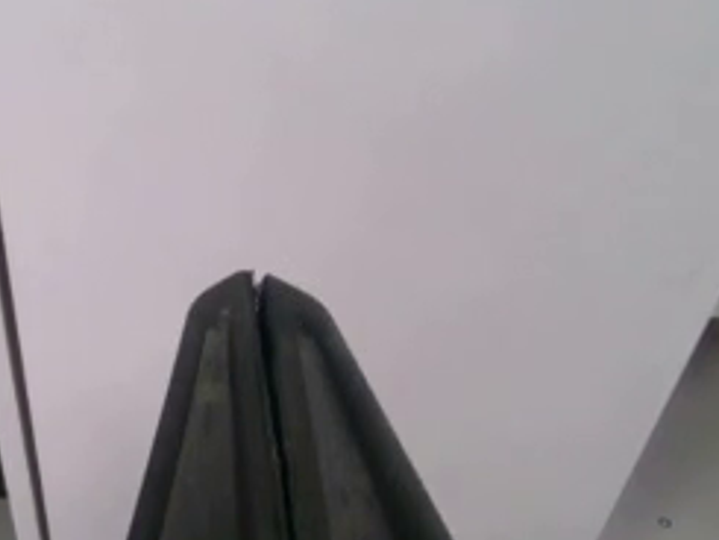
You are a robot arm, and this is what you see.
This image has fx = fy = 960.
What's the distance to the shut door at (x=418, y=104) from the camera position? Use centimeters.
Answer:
31.1
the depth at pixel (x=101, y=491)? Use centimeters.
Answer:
39.0
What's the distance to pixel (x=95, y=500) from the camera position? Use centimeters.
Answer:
39.4
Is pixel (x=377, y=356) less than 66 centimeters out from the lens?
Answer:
yes
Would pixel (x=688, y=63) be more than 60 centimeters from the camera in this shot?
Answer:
no
